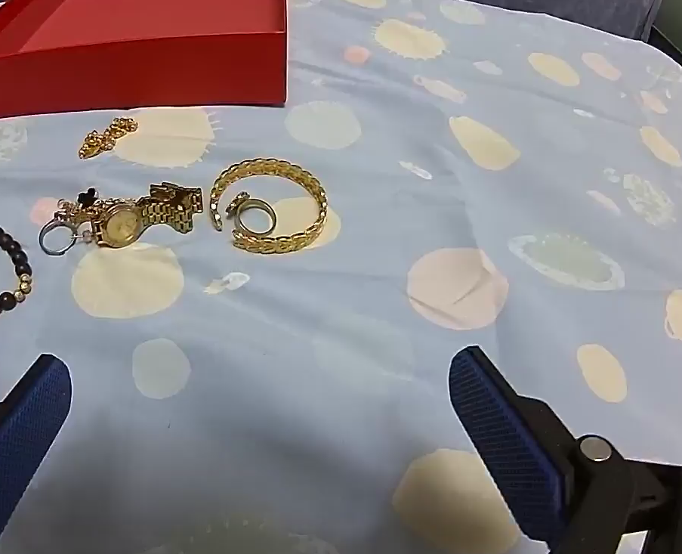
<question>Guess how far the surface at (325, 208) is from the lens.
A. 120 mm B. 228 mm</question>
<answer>B.</answer>
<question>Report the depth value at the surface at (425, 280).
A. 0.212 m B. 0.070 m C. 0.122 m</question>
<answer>A.</answer>
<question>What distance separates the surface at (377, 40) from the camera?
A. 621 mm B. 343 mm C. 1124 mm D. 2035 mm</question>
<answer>B.</answer>
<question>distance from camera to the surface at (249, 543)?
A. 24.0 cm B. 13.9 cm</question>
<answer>B.</answer>
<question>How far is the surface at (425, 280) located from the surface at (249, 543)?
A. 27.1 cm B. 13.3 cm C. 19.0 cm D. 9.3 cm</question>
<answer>B.</answer>
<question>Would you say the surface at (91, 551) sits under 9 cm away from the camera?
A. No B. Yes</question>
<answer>A.</answer>
